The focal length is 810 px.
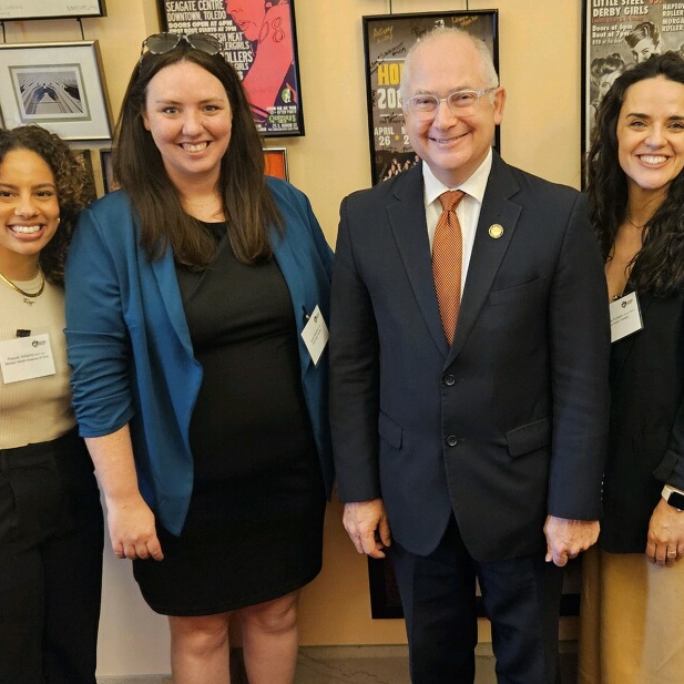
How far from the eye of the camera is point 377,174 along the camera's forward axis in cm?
209

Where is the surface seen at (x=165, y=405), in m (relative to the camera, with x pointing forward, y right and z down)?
(1.77, -0.37, 0.14)

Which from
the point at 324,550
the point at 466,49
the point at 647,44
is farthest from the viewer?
the point at 324,550

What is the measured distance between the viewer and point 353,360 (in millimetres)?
1725

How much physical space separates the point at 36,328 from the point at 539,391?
1.06 metres

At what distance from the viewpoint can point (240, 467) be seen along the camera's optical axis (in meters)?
1.80

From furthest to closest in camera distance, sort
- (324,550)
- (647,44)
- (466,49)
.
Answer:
1. (324,550)
2. (647,44)
3. (466,49)

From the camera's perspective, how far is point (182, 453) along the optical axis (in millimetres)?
1777

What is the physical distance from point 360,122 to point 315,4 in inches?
11.6

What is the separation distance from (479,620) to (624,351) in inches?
41.2

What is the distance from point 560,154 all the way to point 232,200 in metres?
0.84

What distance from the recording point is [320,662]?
2328mm

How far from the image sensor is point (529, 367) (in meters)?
1.59

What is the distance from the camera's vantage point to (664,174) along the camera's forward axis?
160 cm

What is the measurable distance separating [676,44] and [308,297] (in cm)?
108

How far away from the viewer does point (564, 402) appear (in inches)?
62.8

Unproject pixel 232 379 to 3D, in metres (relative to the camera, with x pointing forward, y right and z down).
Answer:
(1.76, -0.23, 0.08)

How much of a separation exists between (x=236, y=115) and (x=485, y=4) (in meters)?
0.69

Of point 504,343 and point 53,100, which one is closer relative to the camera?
point 504,343

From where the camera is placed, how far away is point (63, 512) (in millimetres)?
1837

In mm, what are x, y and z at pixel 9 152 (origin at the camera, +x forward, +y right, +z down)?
(1720, -665, -380)

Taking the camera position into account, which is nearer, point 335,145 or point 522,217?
point 522,217

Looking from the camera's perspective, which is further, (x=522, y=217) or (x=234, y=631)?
(x=234, y=631)
